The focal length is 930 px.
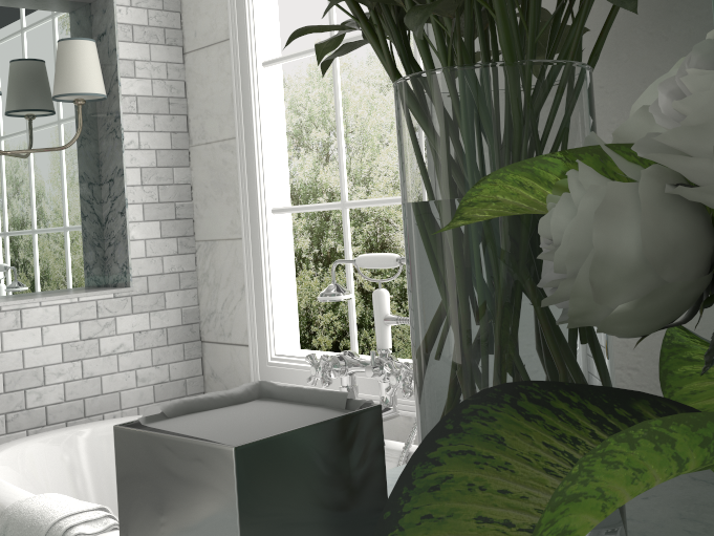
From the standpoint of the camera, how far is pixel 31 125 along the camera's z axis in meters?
3.42

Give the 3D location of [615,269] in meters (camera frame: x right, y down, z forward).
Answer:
(0.10, 0.00, 0.35)

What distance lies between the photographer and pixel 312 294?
1147 centimetres

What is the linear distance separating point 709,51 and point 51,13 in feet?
11.4

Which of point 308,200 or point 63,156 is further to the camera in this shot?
point 308,200

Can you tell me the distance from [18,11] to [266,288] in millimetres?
1357

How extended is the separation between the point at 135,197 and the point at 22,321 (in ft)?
1.93

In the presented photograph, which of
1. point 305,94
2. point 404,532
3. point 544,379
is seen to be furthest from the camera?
point 305,94

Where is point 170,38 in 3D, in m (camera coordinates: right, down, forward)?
(-0.72, -0.88, 3.56)

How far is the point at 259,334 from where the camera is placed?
336 cm

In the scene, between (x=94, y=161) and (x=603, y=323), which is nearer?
(x=603, y=323)

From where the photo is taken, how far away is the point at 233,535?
51 centimetres

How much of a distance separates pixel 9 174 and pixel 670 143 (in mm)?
3336

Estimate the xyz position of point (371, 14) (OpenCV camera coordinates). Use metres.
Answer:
(0.01, -0.16, 0.59)

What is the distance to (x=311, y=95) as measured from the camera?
11.2m

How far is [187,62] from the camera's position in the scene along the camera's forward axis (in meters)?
3.59

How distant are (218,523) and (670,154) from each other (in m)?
0.32

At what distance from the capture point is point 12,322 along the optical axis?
10.5 feet

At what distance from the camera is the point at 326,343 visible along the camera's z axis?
37.2 feet

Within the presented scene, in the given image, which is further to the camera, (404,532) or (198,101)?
(198,101)

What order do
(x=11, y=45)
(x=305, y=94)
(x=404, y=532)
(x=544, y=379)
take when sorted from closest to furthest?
(x=404, y=532), (x=544, y=379), (x=11, y=45), (x=305, y=94)

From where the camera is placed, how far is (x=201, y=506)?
1.73 ft

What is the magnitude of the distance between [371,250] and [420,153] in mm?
10014
